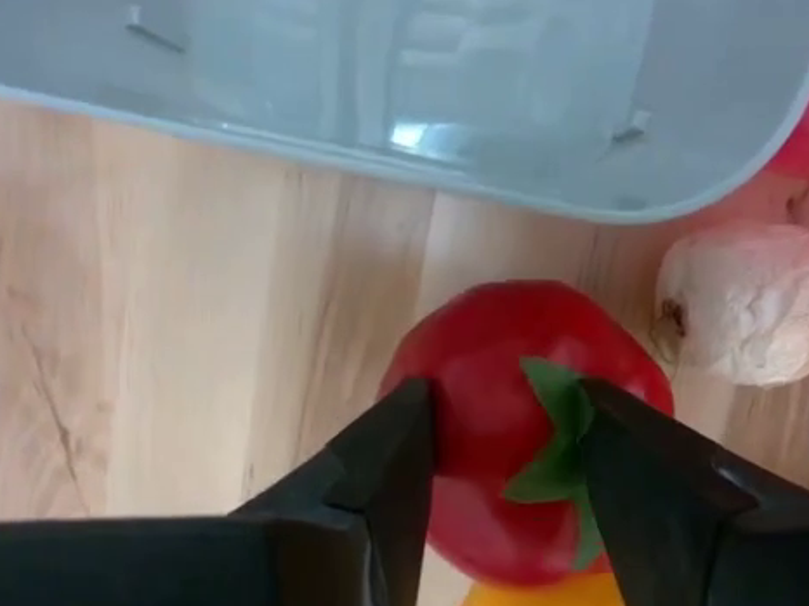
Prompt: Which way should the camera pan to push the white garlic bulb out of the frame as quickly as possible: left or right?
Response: left

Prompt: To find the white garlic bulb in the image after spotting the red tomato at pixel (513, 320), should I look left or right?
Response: right

